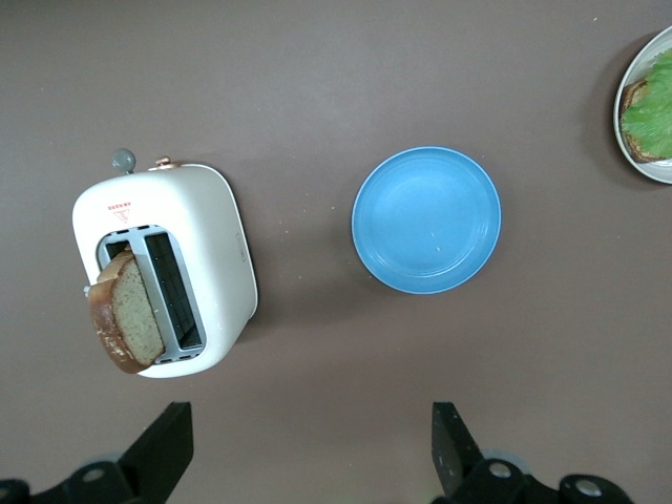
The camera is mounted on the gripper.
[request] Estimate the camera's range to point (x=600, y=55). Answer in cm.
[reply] approx. 50.7 cm
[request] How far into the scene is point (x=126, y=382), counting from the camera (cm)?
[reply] approx. 63.1 cm
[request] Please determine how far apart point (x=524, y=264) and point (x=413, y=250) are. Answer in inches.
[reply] approx. 6.4 in
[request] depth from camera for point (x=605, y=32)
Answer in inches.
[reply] approx. 19.7 in
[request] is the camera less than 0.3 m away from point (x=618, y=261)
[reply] no
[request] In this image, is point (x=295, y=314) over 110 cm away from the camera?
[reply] no
